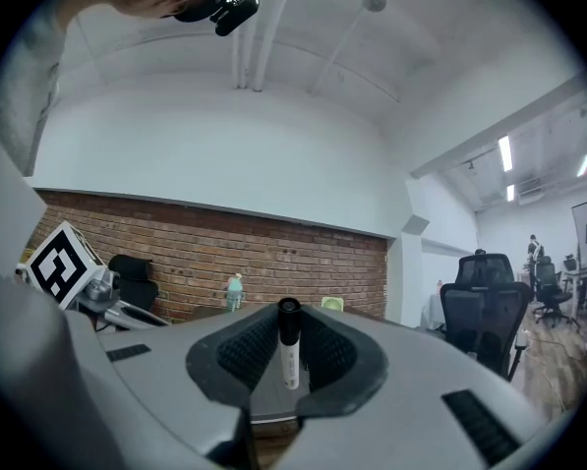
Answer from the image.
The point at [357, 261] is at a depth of 130 cm.
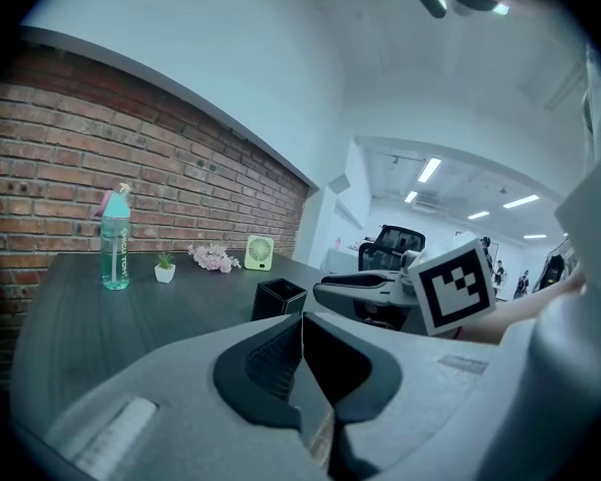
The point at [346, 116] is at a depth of 146 cm.
